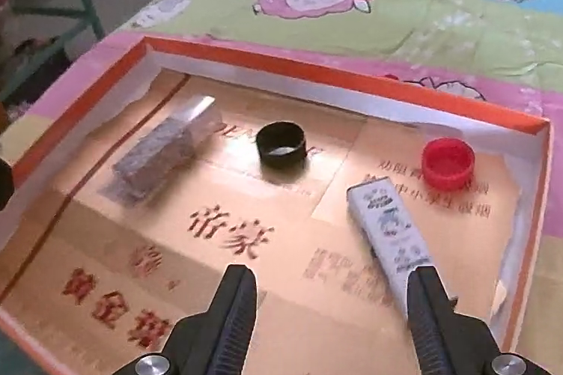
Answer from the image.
Does the red cap @ (449, 160) come in narrower than 0.06 meters? Answer: yes
Give the horizontal direction the red cap @ (449, 160) has to move in to be centred in the image. Answer: left
